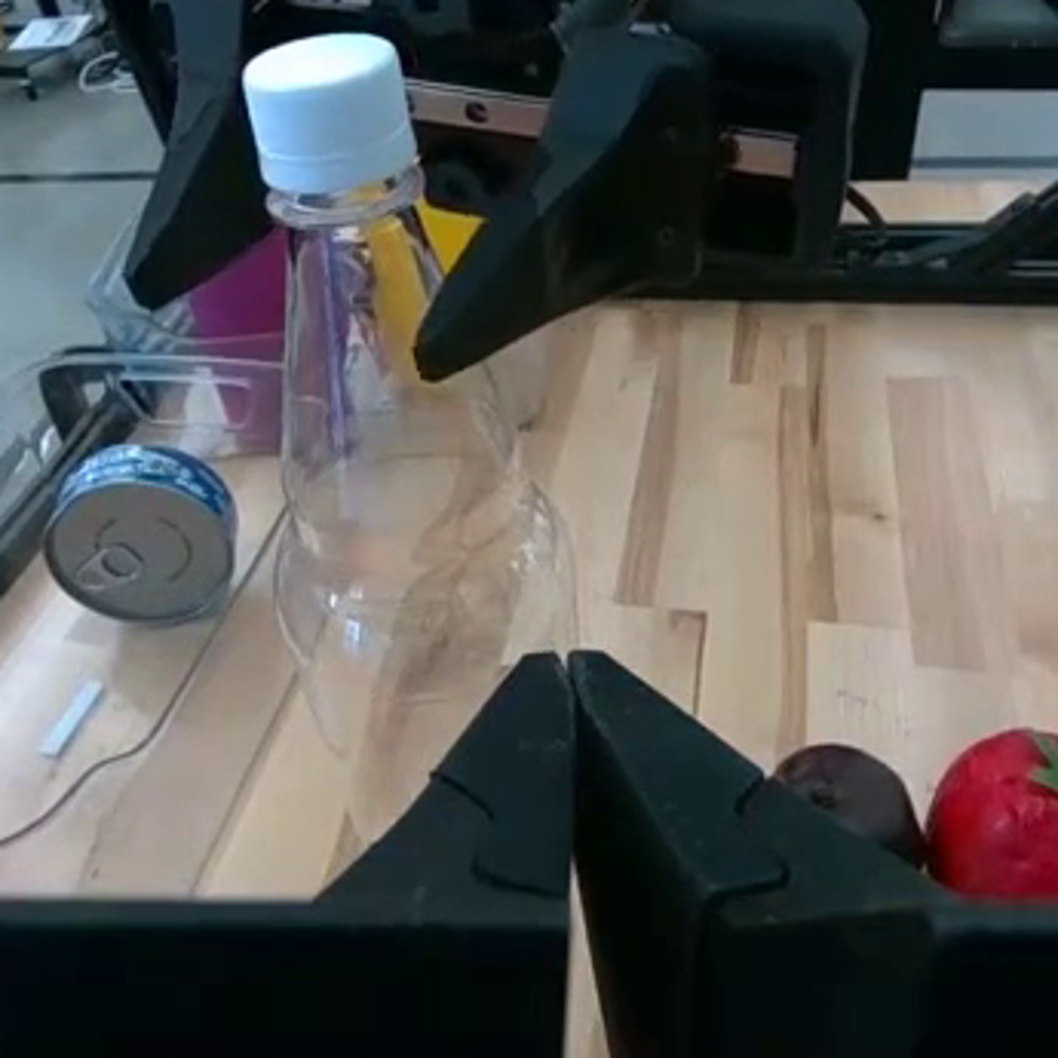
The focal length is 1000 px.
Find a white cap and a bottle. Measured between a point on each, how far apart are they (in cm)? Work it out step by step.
White cap: pixel (323, 81), depth ≈ 16.7 cm
Bottle: pixel (424, 547), depth ≈ 22.4 cm
Difference in the image plane ≈ 8.2 cm
Depth difference = 22.4 − 16.7 = 5.7 cm
Distance = √(difference in the image plane² + depth difference²) = √(8.2² + 5.7²) = 10.0 cm
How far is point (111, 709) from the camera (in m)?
0.453
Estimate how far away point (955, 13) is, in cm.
83.3
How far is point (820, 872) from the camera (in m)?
0.061
